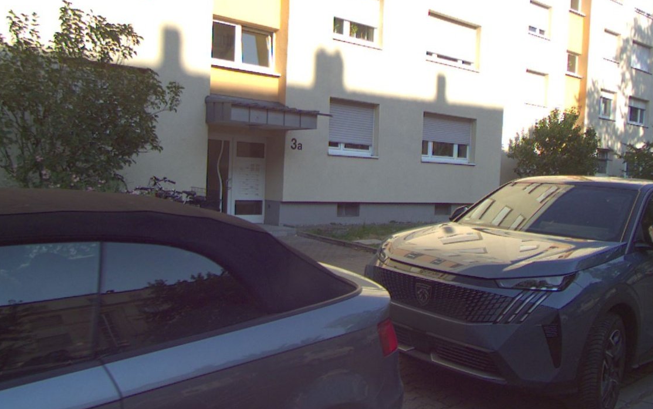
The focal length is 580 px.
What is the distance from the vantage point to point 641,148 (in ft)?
90.9

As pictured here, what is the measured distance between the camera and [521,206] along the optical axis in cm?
633

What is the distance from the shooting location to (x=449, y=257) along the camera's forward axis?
4209 millimetres

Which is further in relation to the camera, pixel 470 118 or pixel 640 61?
pixel 640 61

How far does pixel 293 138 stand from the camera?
13.7 m

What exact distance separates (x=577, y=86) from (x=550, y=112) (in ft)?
10.3

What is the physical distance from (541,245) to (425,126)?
1297 cm

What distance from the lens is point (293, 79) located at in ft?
44.7

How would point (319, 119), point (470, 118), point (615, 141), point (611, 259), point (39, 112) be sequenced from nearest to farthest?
point (611, 259)
point (39, 112)
point (319, 119)
point (470, 118)
point (615, 141)

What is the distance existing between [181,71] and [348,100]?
15.8 feet

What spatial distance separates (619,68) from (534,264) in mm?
29426

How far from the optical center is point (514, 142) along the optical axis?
24062mm

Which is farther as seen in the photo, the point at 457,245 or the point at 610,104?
the point at 610,104

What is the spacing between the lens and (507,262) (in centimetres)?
393

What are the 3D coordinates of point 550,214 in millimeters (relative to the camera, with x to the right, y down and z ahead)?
(2322, 97, 6246)

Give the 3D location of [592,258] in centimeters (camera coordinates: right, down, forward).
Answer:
(178, 35, 404)

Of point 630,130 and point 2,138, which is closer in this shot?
point 2,138

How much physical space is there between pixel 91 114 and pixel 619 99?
28261mm

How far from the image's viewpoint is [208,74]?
12.1 metres

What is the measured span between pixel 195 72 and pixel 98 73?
2.65 meters

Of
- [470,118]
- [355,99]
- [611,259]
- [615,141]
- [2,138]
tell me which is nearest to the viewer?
[611,259]

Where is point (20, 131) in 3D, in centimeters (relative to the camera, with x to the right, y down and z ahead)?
(-535, -122, 983)

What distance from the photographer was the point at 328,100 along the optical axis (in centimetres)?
1433
